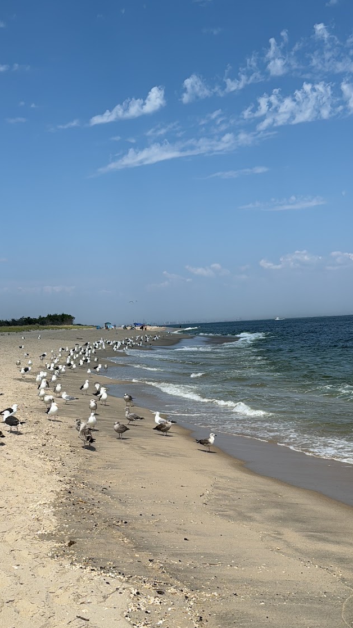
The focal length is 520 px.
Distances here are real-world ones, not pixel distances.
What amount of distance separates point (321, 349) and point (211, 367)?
17143 mm

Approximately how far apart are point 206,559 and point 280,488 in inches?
168

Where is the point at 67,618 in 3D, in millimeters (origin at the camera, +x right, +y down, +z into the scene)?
(-1025, 2862, 4900)

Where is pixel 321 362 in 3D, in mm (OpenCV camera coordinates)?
(9939, 3421, 36096)

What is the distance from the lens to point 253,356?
43638 millimetres

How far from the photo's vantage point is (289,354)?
43771mm

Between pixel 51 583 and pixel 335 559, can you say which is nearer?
pixel 51 583

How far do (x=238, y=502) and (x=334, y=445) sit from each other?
20.3 ft

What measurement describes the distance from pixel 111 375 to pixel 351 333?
54.2 metres

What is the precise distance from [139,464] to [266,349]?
131 ft

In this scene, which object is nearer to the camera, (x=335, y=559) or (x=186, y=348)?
(x=335, y=559)

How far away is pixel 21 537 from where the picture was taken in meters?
6.57

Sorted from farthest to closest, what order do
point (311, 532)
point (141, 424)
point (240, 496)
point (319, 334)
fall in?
1. point (319, 334)
2. point (141, 424)
3. point (240, 496)
4. point (311, 532)

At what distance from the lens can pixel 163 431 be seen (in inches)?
605

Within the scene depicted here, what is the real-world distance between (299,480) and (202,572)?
18.3 ft

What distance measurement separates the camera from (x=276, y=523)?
8.41 meters

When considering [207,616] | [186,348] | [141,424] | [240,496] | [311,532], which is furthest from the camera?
[186,348]

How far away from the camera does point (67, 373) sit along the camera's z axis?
30007mm

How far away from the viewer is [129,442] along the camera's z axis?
13.8 m

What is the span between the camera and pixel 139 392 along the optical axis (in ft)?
80.8

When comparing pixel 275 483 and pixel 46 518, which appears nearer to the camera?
pixel 46 518

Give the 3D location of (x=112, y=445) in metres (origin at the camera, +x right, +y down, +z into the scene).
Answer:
(-1.65, 3.37, 13.19)

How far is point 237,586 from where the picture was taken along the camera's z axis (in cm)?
607
